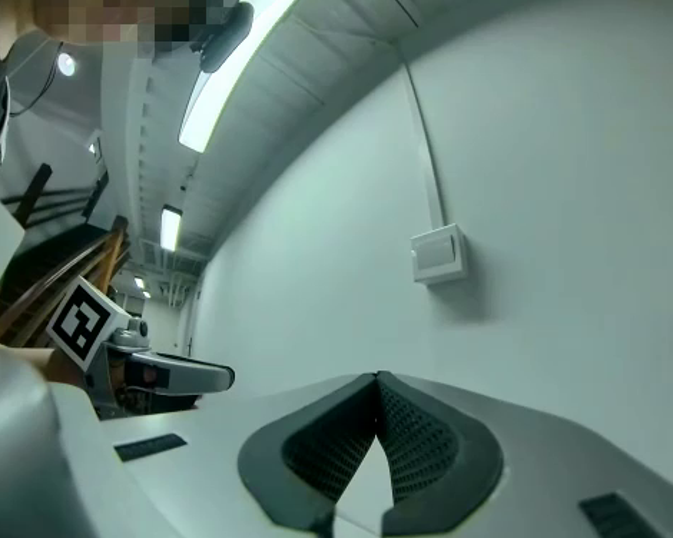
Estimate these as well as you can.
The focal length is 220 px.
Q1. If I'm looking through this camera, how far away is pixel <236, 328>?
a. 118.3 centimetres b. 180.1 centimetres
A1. a.

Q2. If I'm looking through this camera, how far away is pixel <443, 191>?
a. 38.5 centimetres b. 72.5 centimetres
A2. a.

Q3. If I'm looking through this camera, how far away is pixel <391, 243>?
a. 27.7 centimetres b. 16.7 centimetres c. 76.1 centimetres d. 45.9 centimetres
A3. d.

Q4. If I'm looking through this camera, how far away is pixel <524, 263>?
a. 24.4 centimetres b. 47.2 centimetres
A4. a.

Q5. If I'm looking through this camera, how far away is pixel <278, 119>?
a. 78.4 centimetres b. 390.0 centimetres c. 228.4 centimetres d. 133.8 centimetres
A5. d.

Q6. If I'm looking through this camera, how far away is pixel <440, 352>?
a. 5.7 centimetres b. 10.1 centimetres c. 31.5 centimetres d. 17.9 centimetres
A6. c.

